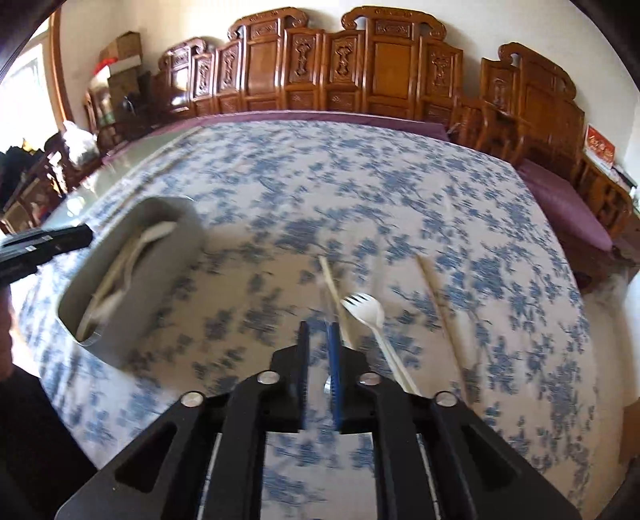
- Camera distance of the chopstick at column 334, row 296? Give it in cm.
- Estimated at 22.7 centimeters.
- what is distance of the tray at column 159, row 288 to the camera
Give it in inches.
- The depth is 8.5 inches.
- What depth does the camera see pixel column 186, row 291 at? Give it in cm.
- I'd estimate 23.6 centimeters.
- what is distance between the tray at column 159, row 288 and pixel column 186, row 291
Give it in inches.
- Straight line: 1.2 inches.
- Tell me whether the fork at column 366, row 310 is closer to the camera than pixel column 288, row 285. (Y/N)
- Y
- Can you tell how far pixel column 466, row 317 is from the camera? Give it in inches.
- Its depth is about 8.1 inches.
